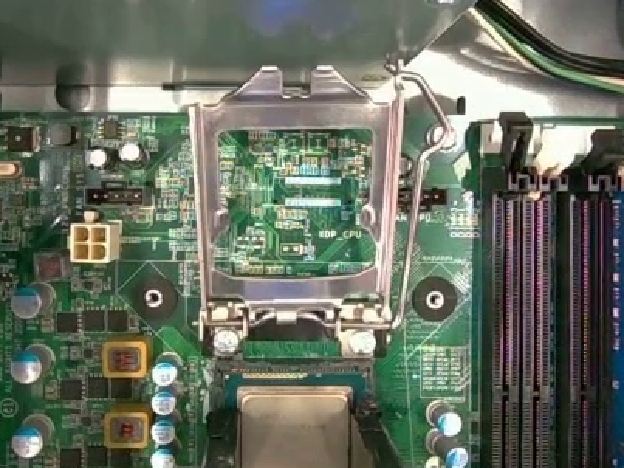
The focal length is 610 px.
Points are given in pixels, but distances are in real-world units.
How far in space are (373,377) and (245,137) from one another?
72mm

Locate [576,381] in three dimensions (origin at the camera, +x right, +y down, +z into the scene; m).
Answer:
(0.068, 0.038, 0.167)

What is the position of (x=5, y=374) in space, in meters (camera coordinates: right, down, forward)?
(-0.082, 0.038, 0.159)

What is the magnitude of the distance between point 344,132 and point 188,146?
42 millimetres

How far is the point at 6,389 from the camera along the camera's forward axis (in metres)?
0.159

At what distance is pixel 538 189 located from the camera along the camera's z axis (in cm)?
16.1

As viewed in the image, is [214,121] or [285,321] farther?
[285,321]

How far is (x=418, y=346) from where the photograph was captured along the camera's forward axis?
0.169 meters

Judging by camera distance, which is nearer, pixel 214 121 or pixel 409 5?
pixel 409 5

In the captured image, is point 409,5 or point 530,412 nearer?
point 409,5

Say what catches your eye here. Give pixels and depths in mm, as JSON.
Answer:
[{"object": "socket", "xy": [293, 372], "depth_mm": 160}, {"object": "green motherboard", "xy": [76, 281], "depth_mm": 160}, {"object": "square silvery cpu", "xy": [294, 447], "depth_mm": 158}]

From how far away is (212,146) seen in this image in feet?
0.483

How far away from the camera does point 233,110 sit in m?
0.135

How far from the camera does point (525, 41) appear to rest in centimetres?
15.8

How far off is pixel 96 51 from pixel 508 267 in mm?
117

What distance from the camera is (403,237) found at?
6.58 inches

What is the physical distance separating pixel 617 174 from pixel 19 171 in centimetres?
15.4

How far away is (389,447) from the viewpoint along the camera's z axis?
0.137 meters
